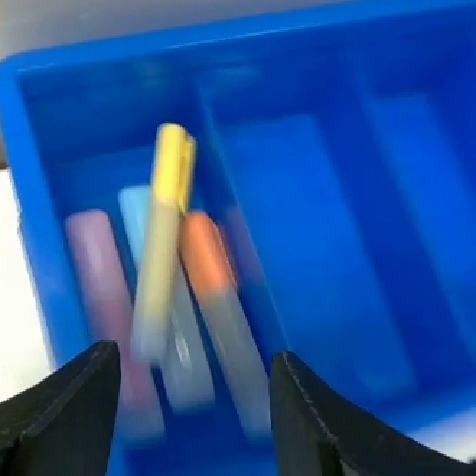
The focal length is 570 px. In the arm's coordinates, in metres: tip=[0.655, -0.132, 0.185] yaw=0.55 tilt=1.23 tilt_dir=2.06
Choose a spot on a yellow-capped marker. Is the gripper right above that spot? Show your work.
Yellow-capped marker: pixel (166, 219)
Spot straight below the gripper: (154, 417)
Offset right in the picture ≈ 0.000 m
Offset up in the picture ≈ 0.088 m
Picture right, in the arm's axes = (cos(yaw), sin(yaw)) = (cos(0.55), sin(0.55)) = (0.853, 0.523)
Picture up, in the arm's axes = (-sin(yaw), cos(yaw)) = (-0.523, 0.853)
Move = offset right × picture right + offset up × picture up = 0.000 × (0.853, 0.523) + 0.088 × (-0.523, 0.853) = (-0.046, 0.075) m
Target = tip + move = (0.655, -0.132) + (-0.046, 0.075) = (0.609, -0.057) m
Length of the move = √((-0.046)² + 0.075²) = 0.088 m
Lined up (within 0.02 m)? 0.088 ≥ 0.02, so no
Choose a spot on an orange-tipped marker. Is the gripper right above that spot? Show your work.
Orange-tipped marker: pixel (217, 299)
Spot straight below the gripper: (154, 417)
Offset right in the picture ≈ 0.026 m
Offset up in the picture ≈ 0.054 m
Picture right, in the arm's axes = (cos(yaw), sin(yaw)) = (cos(0.55), sin(0.55)) = (0.853, 0.523)
Picture up, in the arm's axes = (-sin(yaw), cos(yaw)) = (-0.523, 0.853)
Move = offset right × picture right + offset up × picture up = 0.026 × (0.853, 0.523) + 0.054 × (-0.523, 0.853) = (-0.006, 0.060) m
Target = tip + move = (0.655, -0.132) + (-0.006, 0.060) = (0.649, -0.072) m
Length of the move = √((-0.006)² + 0.060²) = 0.060 m
Lined up (within 0.02 m)? 0.060 ≥ 0.02, so no
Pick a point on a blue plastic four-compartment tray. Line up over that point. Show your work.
Blue plastic four-compartment tray: pixel (329, 16)
Spot straight below the gripper: (154, 417)
Offset right in the picture ≈ 0.070 m
Offset up in the picture ≈ 0.183 m
Picture right, in the arm's axes = (cos(yaw), sin(yaw)) = (cos(0.55), sin(0.55)) = (0.853, 0.523)
Picture up, in the arm's axes = (-sin(yaw), cos(yaw)) = (-0.523, 0.853)
Move = offset right × picture right + offset up × picture up = 0.070 × (0.853, 0.523) + 0.183 × (-0.523, 0.853) = (-0.036, 0.193) m
Target = tip + move = (0.655, -0.132) + (-0.036, 0.193) = (0.619, 0.061) m
Length of the move = √((-0.036)² + 0.193²) = 0.196 m
Already lined up (within 0.02 m)? 0.196 ≥ 0.02, so no
